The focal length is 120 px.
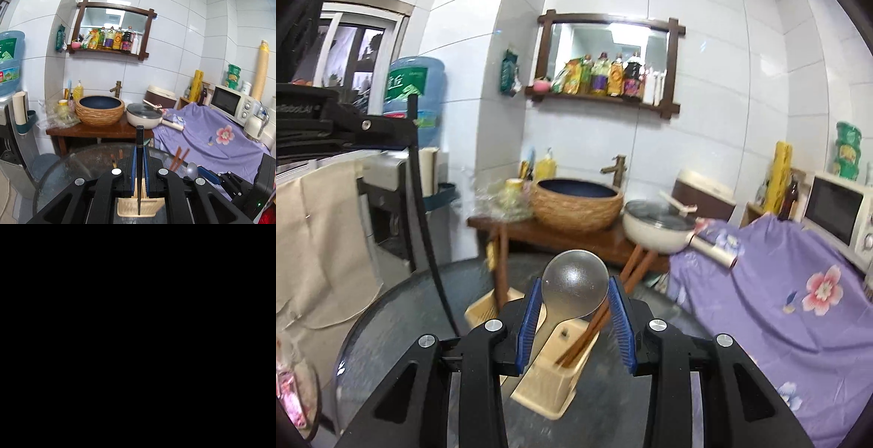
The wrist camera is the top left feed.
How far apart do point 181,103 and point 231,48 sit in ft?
3.018

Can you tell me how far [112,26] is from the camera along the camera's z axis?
0.834 meters

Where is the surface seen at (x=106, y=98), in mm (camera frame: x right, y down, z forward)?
(-283, -124, 1040)

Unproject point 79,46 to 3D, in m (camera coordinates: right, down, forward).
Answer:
(-0.494, -0.556, 0.813)

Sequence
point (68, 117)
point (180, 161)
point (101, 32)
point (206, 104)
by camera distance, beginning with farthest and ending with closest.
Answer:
point (206, 104) > point (101, 32) > point (68, 117) > point (180, 161)

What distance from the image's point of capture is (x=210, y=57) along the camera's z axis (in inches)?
42.91

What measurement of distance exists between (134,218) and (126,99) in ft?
3.433

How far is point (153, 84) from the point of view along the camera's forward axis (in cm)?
122.1

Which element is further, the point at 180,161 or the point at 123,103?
the point at 123,103

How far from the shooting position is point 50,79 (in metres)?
0.659

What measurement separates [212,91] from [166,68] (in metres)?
0.533

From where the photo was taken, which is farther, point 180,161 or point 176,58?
point 176,58

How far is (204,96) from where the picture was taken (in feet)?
3.444

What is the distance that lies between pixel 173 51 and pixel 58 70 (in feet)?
3.712

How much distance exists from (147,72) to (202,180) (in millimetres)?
1186

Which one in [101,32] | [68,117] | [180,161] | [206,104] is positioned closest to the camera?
[180,161]

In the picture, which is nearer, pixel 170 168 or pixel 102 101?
pixel 170 168

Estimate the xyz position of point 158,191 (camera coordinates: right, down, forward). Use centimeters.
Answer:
(1.3, 4.7, 6.0)

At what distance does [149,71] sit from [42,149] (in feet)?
4.064

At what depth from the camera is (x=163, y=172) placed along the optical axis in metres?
0.074

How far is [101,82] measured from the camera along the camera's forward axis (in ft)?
3.529

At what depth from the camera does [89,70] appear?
1.000 m

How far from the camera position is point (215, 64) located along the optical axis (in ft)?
3.399
